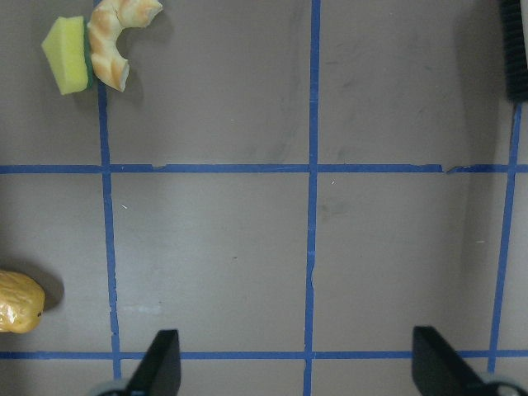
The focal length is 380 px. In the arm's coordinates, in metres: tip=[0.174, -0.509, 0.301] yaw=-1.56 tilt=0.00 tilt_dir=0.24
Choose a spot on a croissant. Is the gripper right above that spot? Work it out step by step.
Croissant: pixel (114, 16)
Where the gripper would land: (276, 223)
Offset right in the picture ≈ -0.169 m
Offset up in the picture ≈ 0.230 m
Picture right, in the arm's axes = (cos(yaw), sin(yaw)) = (cos(-1.56), sin(-1.56)) = (0.011, -1.000)
Picture up, in the arm's axes = (-sin(yaw), cos(yaw)) = (1.000, 0.011)
Move = offset right × picture right + offset up × picture up = -0.169 × (0.011, -1.000) + 0.230 × (1.000, 0.011) = (0.228, 0.172) m
New position = tip + move = (0.174, -0.509) + (0.228, 0.172) = (0.402, -0.337) m
Distance to move = √(0.228² + 0.172²) = 0.286 m
Lined up (within 0.02 m)? 0.286 ≥ 0.02, so no
